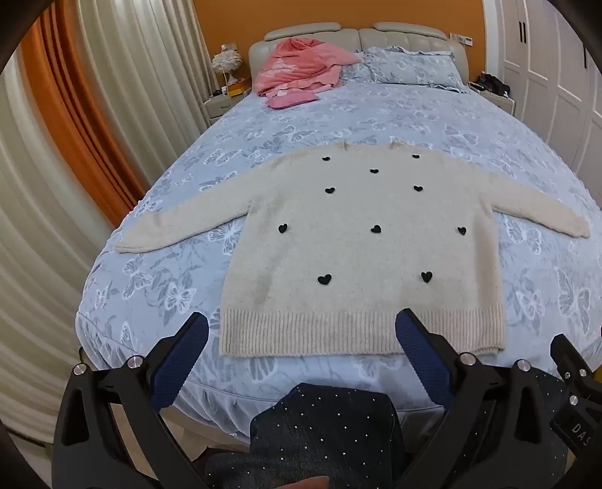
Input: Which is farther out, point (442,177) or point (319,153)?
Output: point (319,153)
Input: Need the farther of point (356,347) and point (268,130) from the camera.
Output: point (268,130)
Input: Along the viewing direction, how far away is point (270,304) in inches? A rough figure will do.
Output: 13
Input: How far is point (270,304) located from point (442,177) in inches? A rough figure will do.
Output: 18
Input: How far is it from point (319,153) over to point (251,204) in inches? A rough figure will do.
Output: 10
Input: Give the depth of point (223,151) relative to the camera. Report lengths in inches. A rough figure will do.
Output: 29
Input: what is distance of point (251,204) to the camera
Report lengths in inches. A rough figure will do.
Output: 18
